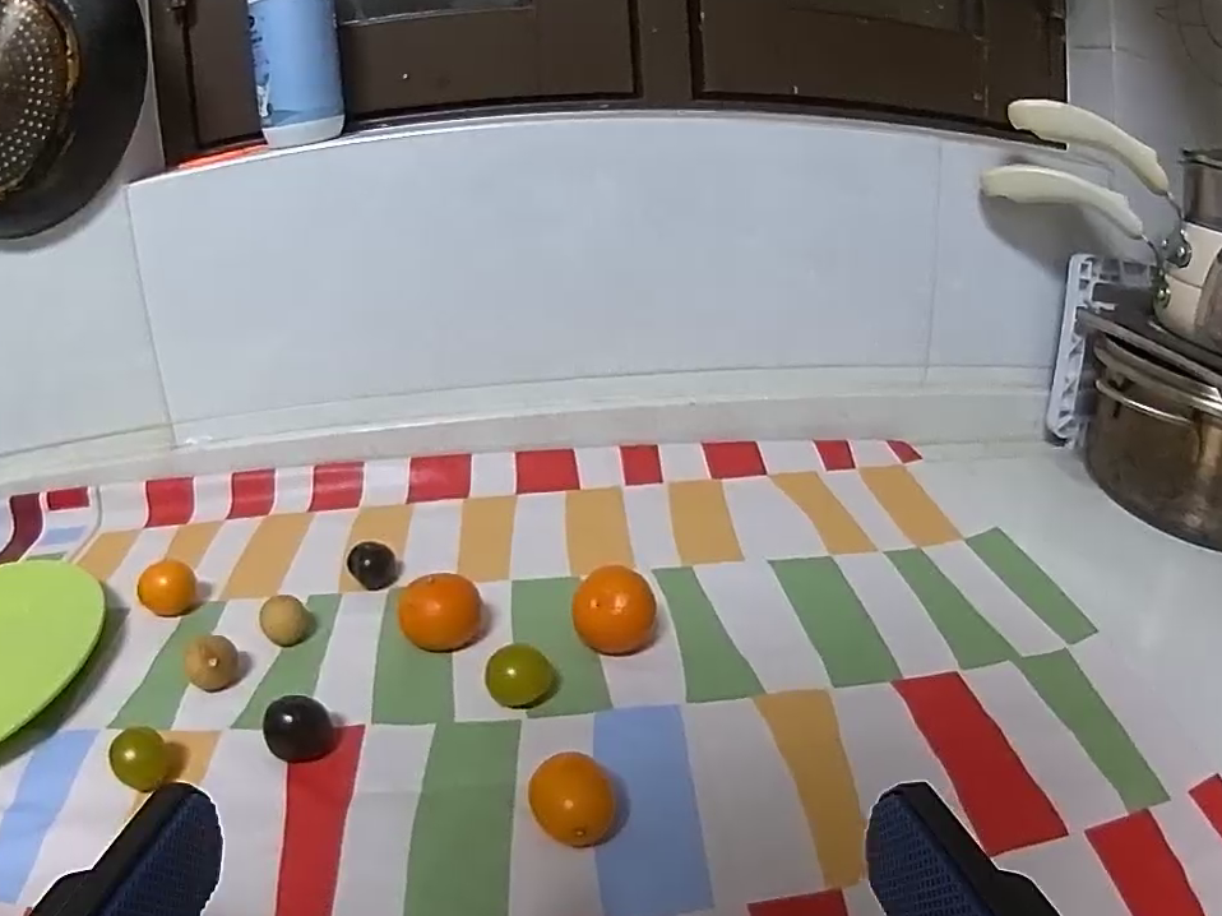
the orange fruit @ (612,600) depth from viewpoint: 36 cm.
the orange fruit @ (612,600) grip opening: 4 cm.
